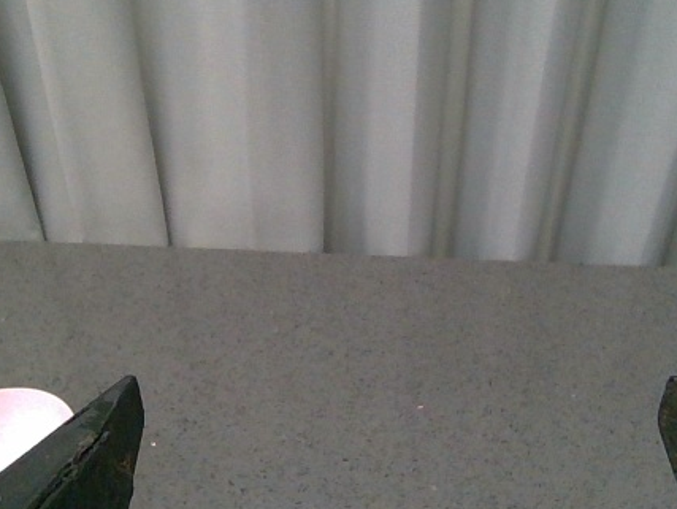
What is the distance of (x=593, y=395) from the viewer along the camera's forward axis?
50.7cm

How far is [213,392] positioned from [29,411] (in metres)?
0.135

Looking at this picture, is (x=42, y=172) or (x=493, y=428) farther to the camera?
(x=42, y=172)

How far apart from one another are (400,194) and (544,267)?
17.3 cm

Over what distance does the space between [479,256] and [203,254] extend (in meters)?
0.312

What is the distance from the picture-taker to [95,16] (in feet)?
1.861

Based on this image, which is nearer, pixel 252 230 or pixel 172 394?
pixel 172 394

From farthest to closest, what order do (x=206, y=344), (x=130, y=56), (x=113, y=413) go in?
(x=130, y=56) > (x=206, y=344) > (x=113, y=413)

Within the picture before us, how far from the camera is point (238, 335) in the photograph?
1.871ft

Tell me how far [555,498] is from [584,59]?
42.0 cm

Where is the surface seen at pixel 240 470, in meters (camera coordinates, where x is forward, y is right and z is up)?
(0.443, -0.069, -0.151)

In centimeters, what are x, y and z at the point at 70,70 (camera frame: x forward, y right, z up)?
(59.1, -25.3, 17.4)

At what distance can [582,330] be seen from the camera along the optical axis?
57.9cm

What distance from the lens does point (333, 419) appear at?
19.04 inches

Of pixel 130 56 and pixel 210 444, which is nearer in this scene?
pixel 210 444

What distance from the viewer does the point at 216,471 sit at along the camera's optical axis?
0.442m

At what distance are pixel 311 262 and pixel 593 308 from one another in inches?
11.32

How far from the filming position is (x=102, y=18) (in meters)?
0.570

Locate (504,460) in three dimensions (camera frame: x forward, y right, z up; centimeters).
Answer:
(45.0, 11.9, -14.7)

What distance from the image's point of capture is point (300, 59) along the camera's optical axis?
1.961 ft

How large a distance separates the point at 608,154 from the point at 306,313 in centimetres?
35.7

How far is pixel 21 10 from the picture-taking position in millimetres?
586

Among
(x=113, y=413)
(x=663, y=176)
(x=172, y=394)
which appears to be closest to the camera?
(x=113, y=413)
